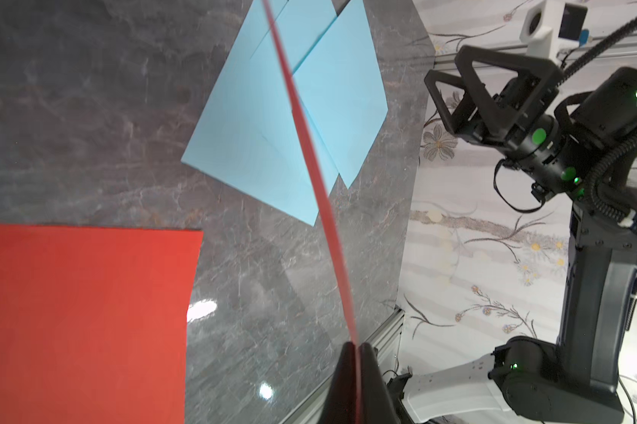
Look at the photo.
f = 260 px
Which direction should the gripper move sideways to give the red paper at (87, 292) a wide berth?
right
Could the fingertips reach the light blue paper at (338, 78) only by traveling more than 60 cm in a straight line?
nope
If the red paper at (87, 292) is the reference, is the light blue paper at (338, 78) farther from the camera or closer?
farther
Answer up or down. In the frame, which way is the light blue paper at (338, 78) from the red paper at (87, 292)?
up
